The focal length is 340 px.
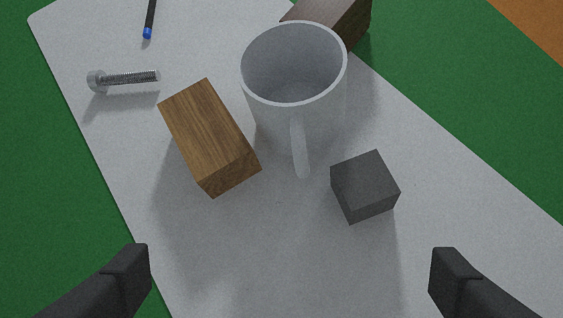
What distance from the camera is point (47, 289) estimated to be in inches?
10.89

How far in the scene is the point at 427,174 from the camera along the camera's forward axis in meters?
0.271

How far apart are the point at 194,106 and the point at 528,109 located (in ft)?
0.931

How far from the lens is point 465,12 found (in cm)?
34.2

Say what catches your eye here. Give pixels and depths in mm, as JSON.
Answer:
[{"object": "pencil", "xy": [149, 19], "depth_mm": 392}, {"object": "bolt", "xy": [105, 81], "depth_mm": 349}, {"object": "block", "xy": [335, 16], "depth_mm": 285}]

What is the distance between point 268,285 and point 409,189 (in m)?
0.133

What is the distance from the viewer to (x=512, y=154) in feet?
0.887

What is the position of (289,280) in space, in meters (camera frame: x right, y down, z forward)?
(0.006, 0.091, 0.251)

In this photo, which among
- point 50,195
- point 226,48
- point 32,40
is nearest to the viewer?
point 50,195

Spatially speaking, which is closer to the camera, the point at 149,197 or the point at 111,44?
the point at 149,197

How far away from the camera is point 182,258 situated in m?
0.270

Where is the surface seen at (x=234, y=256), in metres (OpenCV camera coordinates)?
(-0.037, 0.077, 0.264)

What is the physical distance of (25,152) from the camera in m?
0.344

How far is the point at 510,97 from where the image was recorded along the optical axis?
0.293m

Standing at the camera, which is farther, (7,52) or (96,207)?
(7,52)

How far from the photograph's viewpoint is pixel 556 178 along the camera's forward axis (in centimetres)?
25.7

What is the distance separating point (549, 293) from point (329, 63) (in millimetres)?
226

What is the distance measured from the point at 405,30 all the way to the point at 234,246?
0.269 meters
